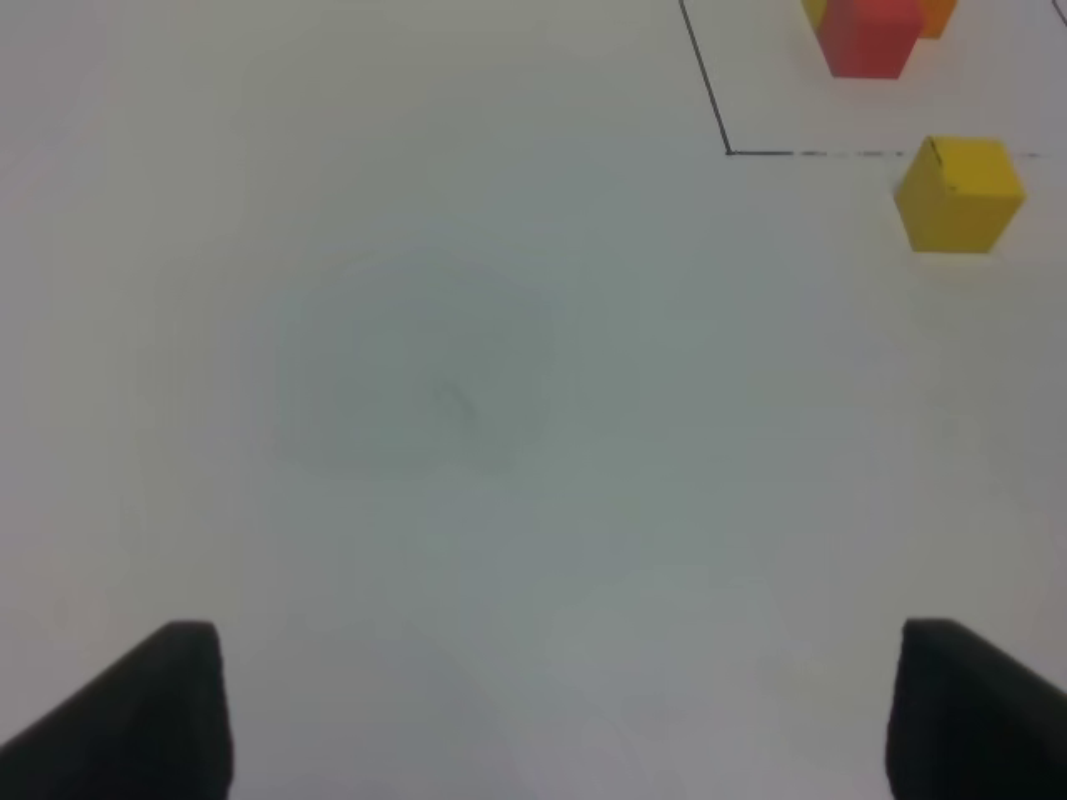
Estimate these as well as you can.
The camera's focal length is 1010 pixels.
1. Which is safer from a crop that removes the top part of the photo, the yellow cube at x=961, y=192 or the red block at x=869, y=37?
the yellow cube
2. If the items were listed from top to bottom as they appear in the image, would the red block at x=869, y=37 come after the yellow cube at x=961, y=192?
no
